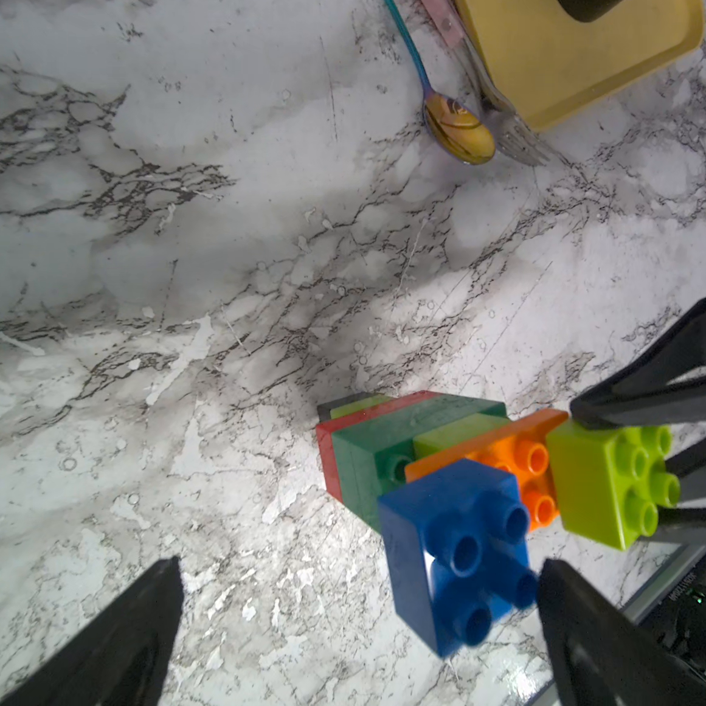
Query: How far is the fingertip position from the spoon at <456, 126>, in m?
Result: 0.242 m from the fingertips.
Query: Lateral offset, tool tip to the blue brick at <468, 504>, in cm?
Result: Looks like 2.5 cm right.
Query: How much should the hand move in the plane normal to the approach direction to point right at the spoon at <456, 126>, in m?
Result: It's 0.063 m right and 0.089 m up.
